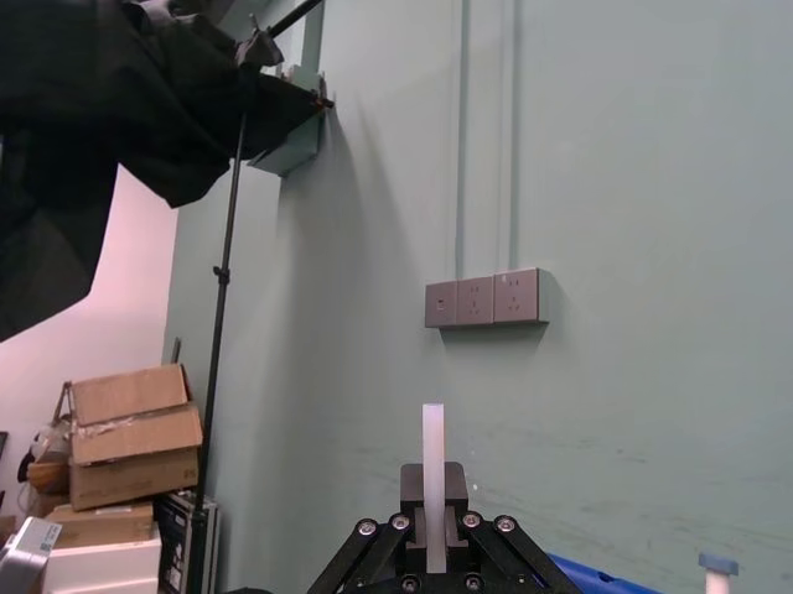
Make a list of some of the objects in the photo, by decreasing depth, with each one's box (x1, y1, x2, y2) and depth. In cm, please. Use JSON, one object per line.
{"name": "cardboard box", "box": [69, 364, 188, 426], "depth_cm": 174.2}
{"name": "cardboard box", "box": [72, 405, 202, 465], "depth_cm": 170.2}
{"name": "cardboard box", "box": [71, 448, 198, 511], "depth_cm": 165.7}
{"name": "cardboard box", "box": [47, 502, 154, 548], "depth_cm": 154.8}
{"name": "white box", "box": [42, 523, 161, 594], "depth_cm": 144.0}
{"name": "black light stand", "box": [187, 0, 323, 594], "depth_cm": 118.7}
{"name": "black softbox", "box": [0, 0, 325, 342], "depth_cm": 107.6}
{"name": "wall power outlet", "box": [455, 276, 493, 325], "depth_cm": 87.7}
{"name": "wall power outlet", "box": [493, 269, 549, 324], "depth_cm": 80.4}

